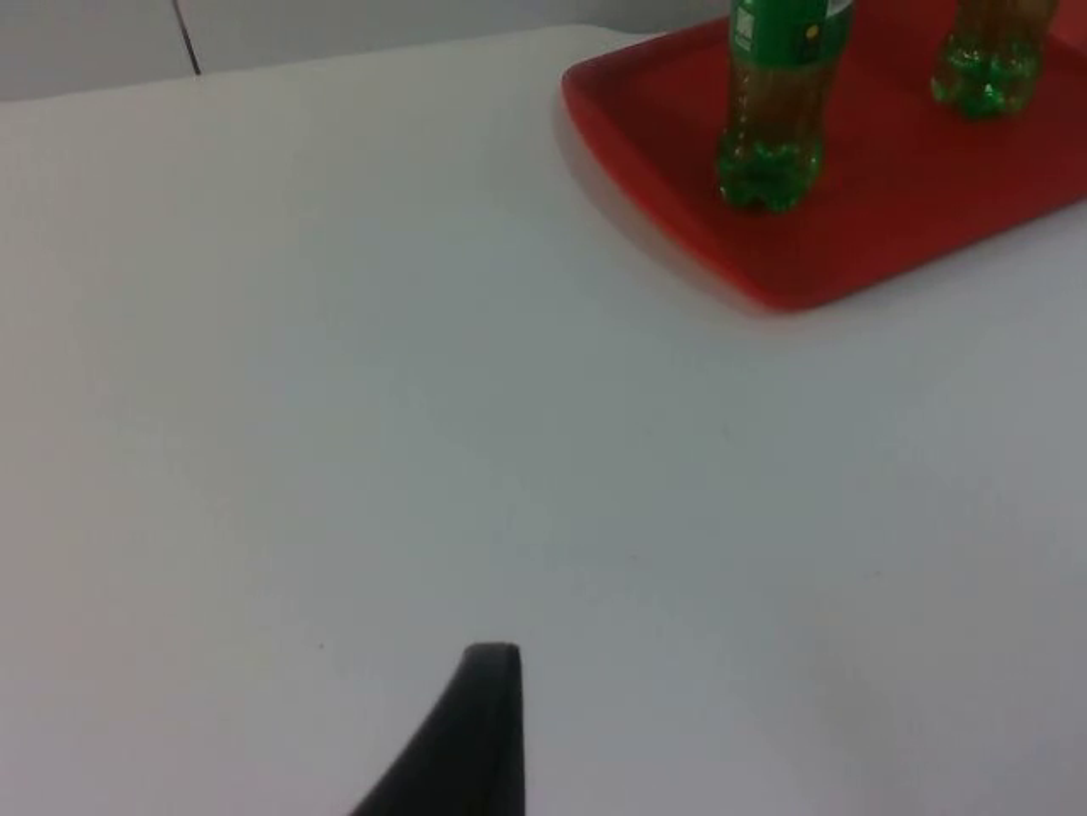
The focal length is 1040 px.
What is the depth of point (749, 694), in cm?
42.4
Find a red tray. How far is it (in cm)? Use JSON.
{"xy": [919, 182], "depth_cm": 62.3}
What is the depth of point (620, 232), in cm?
61.0
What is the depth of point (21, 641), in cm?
44.9
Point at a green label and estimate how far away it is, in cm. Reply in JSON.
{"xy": [775, 33], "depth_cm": 52.0}
